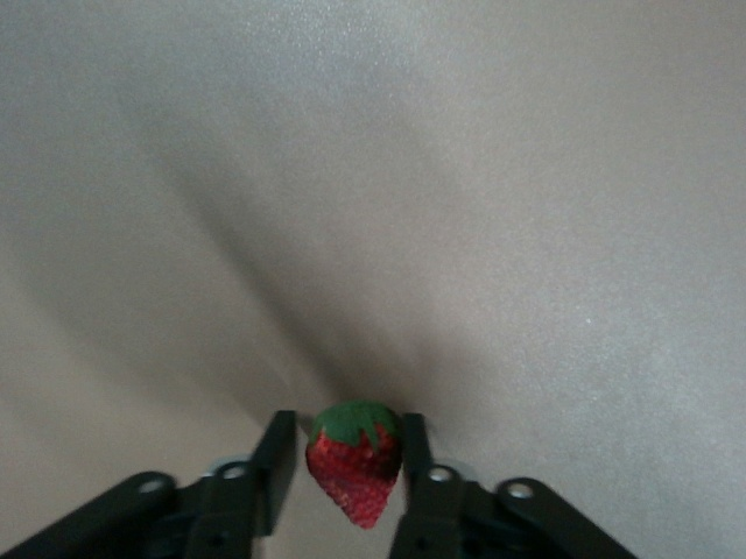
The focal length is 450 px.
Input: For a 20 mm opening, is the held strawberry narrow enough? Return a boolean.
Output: False
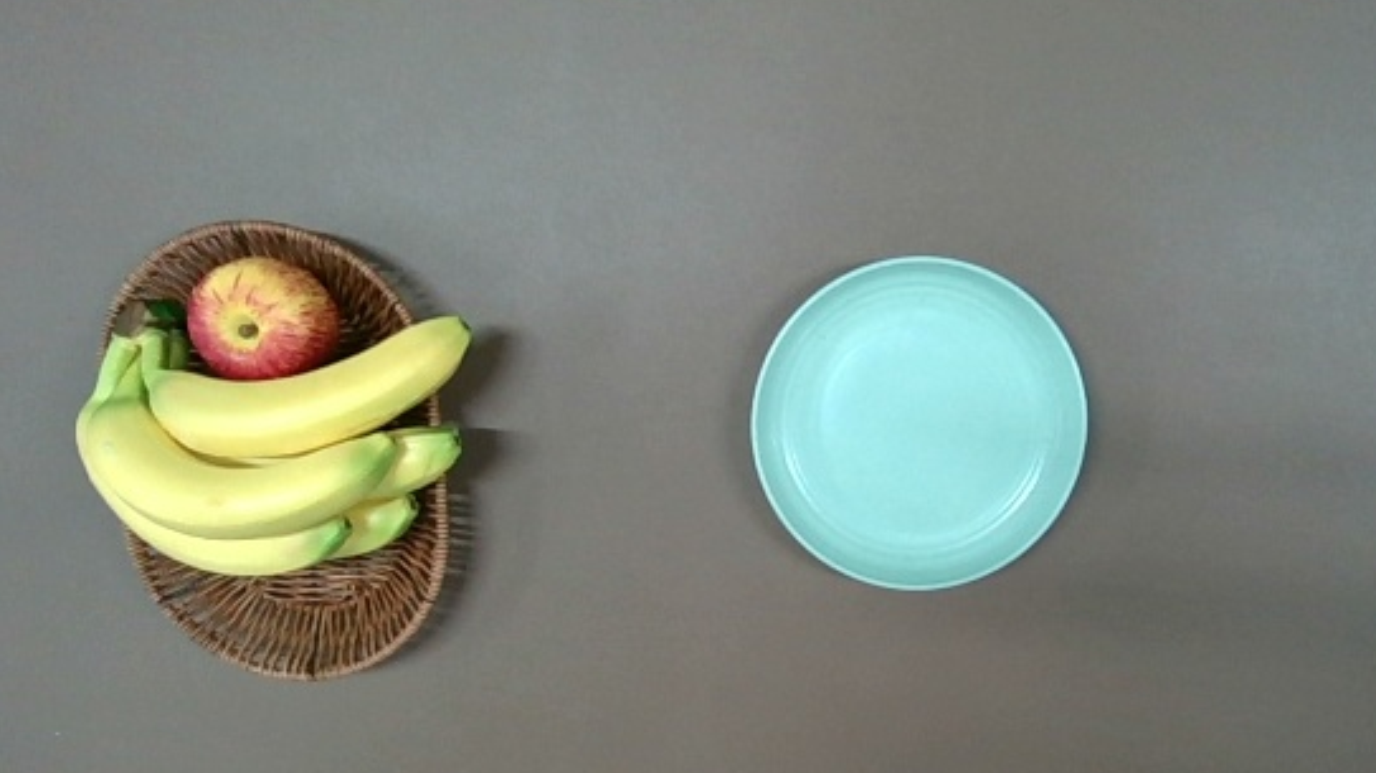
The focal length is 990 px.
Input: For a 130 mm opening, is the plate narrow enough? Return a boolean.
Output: False
